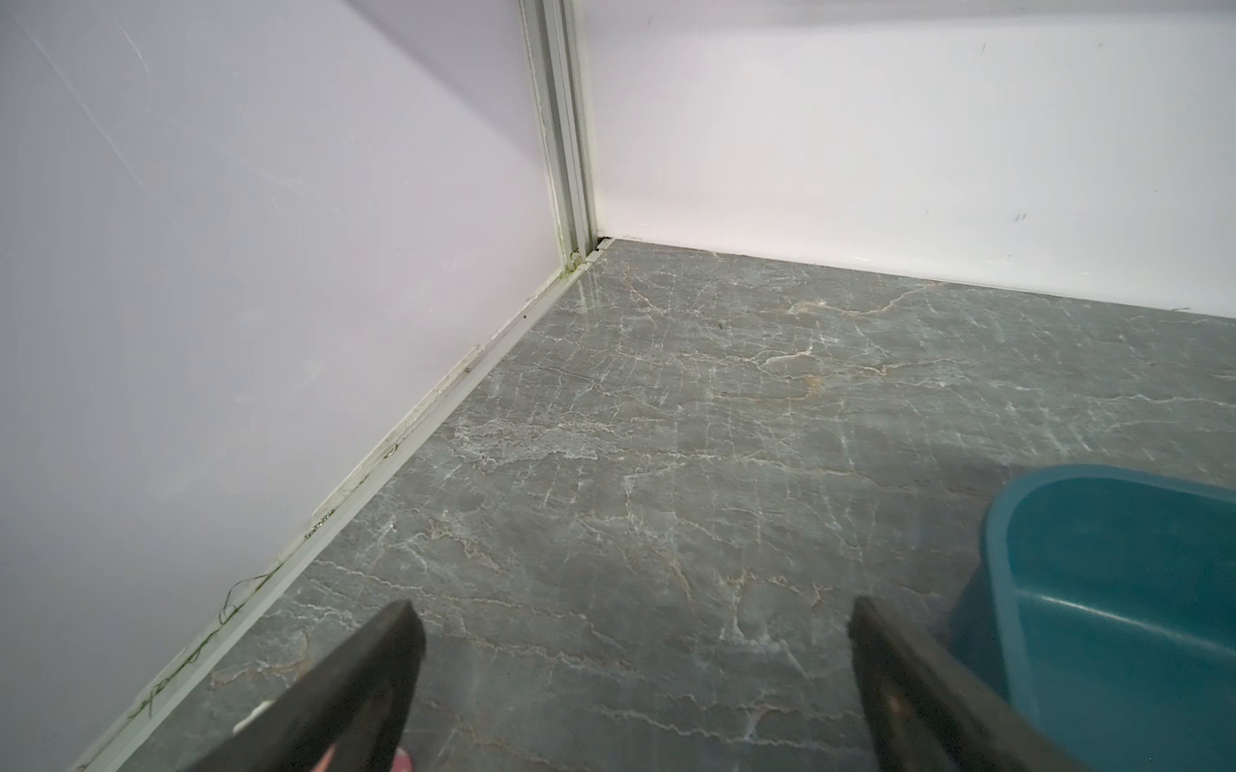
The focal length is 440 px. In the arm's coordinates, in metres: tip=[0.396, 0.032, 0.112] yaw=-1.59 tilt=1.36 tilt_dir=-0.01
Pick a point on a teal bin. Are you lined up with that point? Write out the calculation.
Teal bin: pixel (1092, 625)
Where the gripper would land if lowered vertically: (640, 763)
Offset right in the picture ≈ 0.178 m
Offset up in the picture ≈ 0.031 m
Picture right, in the arm's axes = (cos(yaw), sin(yaw)) = (cos(-1.59), sin(-1.59)) = (-0.019, -1.000)
Picture up, in the arm's axes = (-sin(yaw), cos(yaw)) = (1.000, -0.019)
Move = offset right * picture right + offset up * picture up = 0.178 * (-0.019, -1.000) + 0.031 * (1.000, -0.019) = (0.028, -0.179) m
New position = tip + move = (0.396, 0.032) + (0.028, -0.179) = (0.424, -0.147) m
Distance to move = sqrt(0.028^2 + (-0.179)^2) = 0.181 m
Lined up (within 0.02 m)? 0.181 >= 0.02, so no
